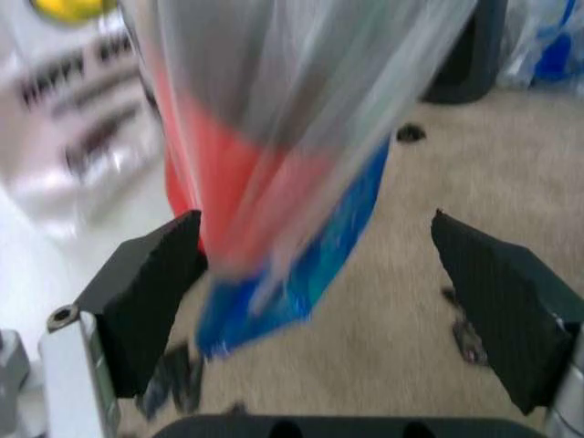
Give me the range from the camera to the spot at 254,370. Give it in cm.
Approximately 42.2cm.
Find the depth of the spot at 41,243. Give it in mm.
347mm, roughly.
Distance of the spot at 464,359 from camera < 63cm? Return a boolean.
True
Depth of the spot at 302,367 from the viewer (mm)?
Its depth is about 414mm.
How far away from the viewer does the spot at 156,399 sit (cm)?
42.0cm or so.
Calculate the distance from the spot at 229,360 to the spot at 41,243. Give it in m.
I'd say 0.263m.
